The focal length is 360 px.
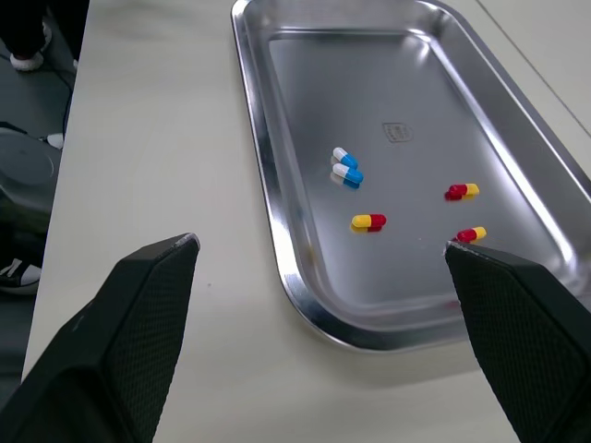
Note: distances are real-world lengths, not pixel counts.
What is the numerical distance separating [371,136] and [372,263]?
0.10 metres

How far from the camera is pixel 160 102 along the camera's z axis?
0.25 metres

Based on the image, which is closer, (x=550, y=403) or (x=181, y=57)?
(x=550, y=403)

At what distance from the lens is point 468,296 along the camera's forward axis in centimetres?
9.1

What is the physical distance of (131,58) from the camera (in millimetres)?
274

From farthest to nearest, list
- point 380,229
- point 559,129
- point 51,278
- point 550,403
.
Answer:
point 559,129, point 380,229, point 51,278, point 550,403

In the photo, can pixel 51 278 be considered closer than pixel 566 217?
Yes

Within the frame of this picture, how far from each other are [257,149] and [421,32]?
9.16 inches

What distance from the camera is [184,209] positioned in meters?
0.21

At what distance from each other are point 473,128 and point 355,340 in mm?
207

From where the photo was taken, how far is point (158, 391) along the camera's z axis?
0.237ft

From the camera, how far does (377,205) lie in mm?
230

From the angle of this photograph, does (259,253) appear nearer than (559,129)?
Yes

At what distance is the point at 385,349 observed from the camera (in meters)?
0.16

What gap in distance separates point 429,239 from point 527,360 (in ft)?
0.52

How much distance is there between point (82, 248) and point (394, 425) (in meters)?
0.18

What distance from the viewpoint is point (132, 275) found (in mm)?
70

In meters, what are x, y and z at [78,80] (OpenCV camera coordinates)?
(-0.157, -0.104, 0.257)

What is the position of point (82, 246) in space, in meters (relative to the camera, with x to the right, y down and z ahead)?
(-0.116, 0.012, 0.194)

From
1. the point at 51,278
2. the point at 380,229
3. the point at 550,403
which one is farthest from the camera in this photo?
the point at 380,229

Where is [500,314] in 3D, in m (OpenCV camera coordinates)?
(0.043, 0.019, 0.077)

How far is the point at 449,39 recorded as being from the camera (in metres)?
0.32

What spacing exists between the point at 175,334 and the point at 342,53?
29.2cm
